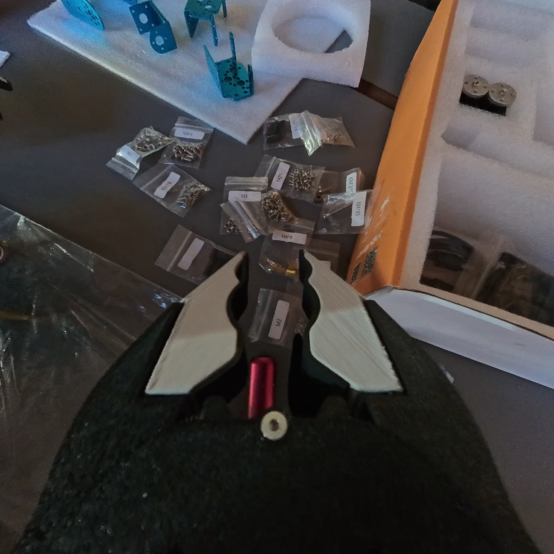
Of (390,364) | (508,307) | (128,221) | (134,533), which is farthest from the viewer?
(128,221)

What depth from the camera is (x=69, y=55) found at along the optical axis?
0.863ft

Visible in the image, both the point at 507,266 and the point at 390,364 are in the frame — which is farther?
the point at 507,266

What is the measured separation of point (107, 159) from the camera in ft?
0.743

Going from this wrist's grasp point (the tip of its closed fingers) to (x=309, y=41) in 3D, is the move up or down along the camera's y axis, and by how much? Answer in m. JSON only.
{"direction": "up", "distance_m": 0.260}

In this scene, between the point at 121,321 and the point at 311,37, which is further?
the point at 311,37

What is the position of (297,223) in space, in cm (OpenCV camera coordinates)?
(1.8, -4.9, 21.1)

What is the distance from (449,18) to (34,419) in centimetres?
40.6

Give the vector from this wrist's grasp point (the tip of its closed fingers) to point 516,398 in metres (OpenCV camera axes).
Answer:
(0.180, 0.106, 0.022)

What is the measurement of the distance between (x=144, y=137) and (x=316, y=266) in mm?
234

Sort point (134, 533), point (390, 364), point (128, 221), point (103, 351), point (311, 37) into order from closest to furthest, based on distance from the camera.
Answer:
point (134, 533) → point (390, 364) → point (103, 351) → point (128, 221) → point (311, 37)

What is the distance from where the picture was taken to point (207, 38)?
26.9 centimetres

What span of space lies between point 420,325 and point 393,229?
0.067 metres

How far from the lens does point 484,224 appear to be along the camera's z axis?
0.587 ft

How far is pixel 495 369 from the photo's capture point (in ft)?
0.589

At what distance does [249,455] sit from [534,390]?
0.244 meters

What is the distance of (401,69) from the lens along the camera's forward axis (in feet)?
0.877

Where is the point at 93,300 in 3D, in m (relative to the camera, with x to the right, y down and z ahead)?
(-0.150, 0.019, 0.189)

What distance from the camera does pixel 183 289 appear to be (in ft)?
0.634

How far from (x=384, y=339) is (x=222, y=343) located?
5.4 cm

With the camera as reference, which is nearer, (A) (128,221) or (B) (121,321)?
(B) (121,321)

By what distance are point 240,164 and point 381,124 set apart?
156mm

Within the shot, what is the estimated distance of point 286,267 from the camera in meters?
0.198

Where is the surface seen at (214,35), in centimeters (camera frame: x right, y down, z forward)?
(-6.9, -26.8, 25.7)

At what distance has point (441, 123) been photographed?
16.0cm

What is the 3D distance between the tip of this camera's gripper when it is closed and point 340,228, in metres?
0.077

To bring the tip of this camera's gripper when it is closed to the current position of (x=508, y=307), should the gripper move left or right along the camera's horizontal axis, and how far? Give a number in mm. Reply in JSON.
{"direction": "right", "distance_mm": 159}
